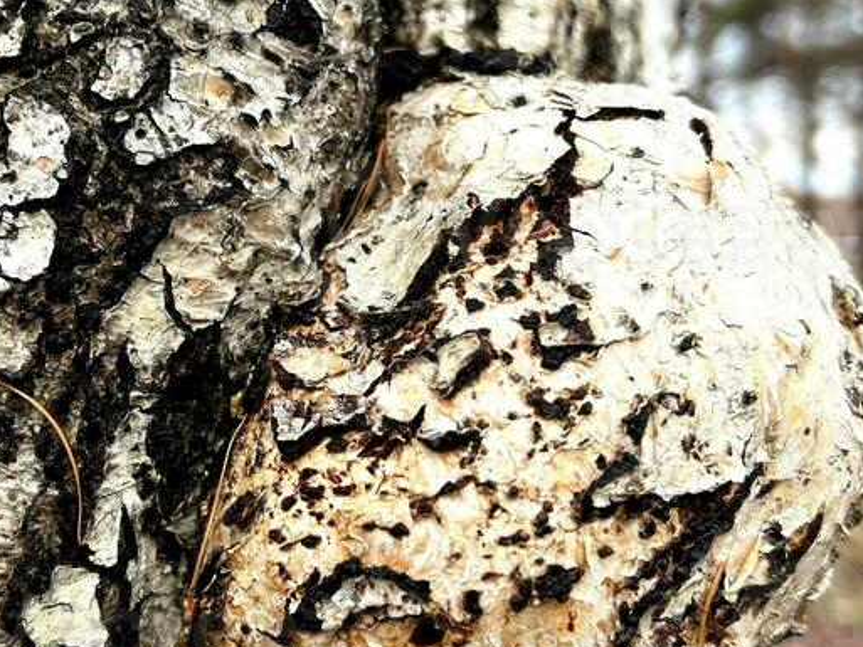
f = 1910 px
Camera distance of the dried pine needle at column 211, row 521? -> Seen from the camera, the dried pine needle at column 211, row 521 lies at a depth of 29.9 cm.
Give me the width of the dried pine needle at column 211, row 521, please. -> The physical width of the dried pine needle at column 211, row 521 comes out to 0.1 cm.
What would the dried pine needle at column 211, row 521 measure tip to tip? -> The estimate for the length of the dried pine needle at column 211, row 521 is 3.2 cm.
